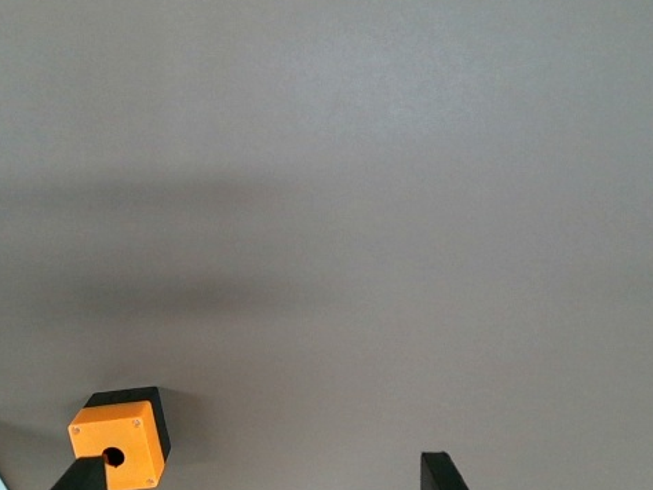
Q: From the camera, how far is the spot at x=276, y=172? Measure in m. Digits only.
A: 0.500
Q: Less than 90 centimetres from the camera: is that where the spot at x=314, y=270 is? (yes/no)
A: Yes
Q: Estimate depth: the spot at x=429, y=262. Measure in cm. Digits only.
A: 52.7
